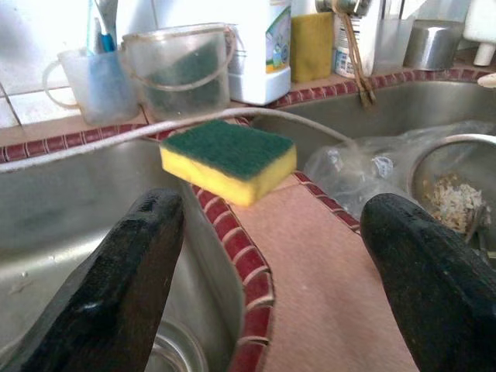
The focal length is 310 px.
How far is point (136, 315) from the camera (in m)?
0.07
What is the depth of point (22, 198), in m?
0.34
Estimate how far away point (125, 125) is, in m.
0.37
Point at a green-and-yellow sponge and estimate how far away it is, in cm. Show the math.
Location: (229, 157)
Opposite edges: (161, 144), (286, 177)
Size in pixels = √((286 − 161)² + (177 − 144)²) = 129 px
Physical size ≈ 10.9 cm
Distance from the camera = focal length × physical size ÷ size in pixels = 310 × 10.9 ÷ 129 = 26.2 cm
